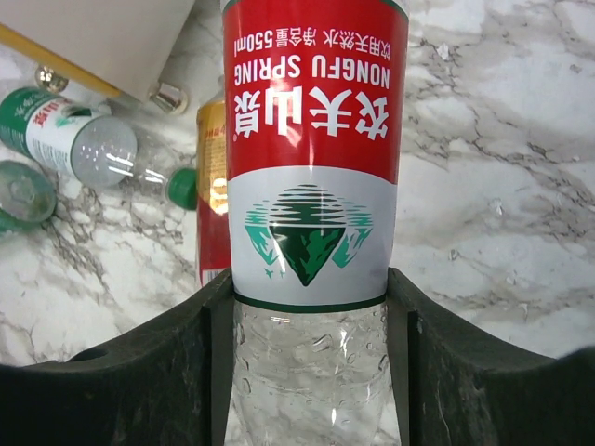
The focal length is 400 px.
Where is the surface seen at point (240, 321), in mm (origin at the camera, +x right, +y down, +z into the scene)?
(-18, 31, 127)

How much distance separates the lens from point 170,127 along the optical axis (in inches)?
14.64

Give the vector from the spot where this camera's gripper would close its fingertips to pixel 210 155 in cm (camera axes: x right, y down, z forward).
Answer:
(-6.4, -6.5, 13.0)

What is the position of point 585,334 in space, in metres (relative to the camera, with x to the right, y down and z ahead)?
(0.189, 0.073, 0.248)

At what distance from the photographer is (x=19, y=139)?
35.0cm

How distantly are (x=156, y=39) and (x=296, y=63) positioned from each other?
0.22 m

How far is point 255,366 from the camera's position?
129 millimetres

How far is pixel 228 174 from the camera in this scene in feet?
0.42

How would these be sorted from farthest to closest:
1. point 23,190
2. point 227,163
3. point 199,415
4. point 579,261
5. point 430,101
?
1. point 23,190
2. point 430,101
3. point 579,261
4. point 227,163
5. point 199,415

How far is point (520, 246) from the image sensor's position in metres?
0.27

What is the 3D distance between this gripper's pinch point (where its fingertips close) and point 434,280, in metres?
0.17

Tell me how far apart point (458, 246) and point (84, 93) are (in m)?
0.35

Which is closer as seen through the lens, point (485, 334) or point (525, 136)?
point (485, 334)

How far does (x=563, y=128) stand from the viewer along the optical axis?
261mm

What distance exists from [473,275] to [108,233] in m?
0.32

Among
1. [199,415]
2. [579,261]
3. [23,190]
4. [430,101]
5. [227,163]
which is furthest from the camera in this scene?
[23,190]

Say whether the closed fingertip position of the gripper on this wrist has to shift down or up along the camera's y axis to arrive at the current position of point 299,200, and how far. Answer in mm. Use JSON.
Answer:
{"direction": "up", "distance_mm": 26}

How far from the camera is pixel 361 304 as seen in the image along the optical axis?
0.388 feet

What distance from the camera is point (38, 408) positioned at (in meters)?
0.05

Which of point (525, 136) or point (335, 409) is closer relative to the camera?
point (335, 409)

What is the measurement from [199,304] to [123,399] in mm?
46

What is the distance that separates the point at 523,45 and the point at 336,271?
0.26 meters

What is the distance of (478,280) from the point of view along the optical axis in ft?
0.90

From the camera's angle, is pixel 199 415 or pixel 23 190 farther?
pixel 23 190

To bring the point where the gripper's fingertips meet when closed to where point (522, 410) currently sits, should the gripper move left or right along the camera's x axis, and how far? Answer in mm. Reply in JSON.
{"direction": "right", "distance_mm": 22}

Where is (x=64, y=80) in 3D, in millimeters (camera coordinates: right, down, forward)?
(-191, -117, 346)

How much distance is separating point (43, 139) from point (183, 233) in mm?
130
